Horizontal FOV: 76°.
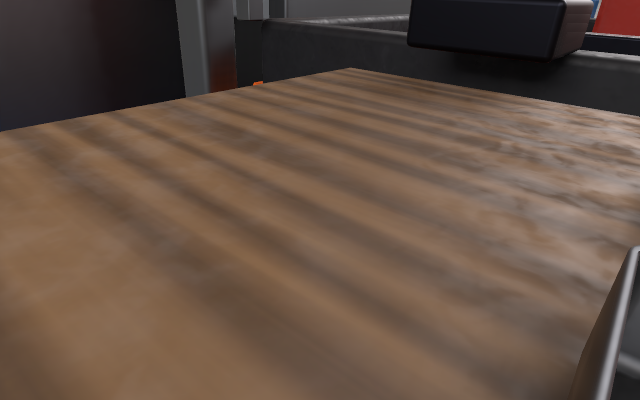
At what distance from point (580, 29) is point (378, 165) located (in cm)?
53.8

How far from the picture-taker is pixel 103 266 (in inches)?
7.52

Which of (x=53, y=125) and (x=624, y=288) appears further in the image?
(x=53, y=125)

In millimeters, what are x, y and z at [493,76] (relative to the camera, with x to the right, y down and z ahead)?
(325, -231, 770)

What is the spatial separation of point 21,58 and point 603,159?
244.5cm

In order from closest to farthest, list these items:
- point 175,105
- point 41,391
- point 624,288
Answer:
point 624,288 < point 41,391 < point 175,105

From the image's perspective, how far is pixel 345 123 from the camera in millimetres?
411

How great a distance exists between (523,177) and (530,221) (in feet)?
0.234

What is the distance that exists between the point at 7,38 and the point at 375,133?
2.272m

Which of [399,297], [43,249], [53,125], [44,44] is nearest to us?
[399,297]

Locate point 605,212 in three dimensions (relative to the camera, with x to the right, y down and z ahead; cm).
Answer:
(18.0, 0.8, 25.9)

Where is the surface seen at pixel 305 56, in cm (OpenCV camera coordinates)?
(-3.6, -36.1, 103.5)

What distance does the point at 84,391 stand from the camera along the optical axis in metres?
0.133

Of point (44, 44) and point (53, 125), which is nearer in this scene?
point (53, 125)

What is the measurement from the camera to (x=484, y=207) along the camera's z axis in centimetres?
25.9

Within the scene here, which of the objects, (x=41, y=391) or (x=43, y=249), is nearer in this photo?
(x=41, y=391)

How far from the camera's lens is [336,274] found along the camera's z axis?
192 millimetres

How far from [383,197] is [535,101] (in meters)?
0.377

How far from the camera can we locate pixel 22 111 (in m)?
2.065

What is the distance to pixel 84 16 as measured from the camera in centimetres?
214.5

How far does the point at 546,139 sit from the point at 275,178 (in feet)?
0.884

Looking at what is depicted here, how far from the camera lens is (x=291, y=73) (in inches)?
42.62

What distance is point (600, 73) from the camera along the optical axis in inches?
26.20
